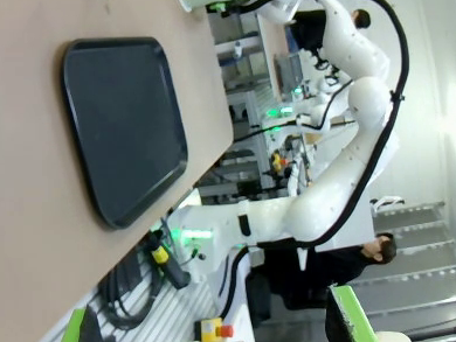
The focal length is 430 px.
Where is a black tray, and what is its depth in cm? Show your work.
Location: (119, 97)
Endpoints: (106, 39), (147, 208)
Apparent size = sqrt((147 - 106)^2 + (208 - 39)^2) = 174 px
Physical size: about 26.3 cm
Distance = focal length * physical size / apparent size = 430 * 26.3 / 174 = 65.0 cm
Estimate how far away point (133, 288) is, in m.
0.840
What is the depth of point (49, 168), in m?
0.466
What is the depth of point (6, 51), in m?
0.422
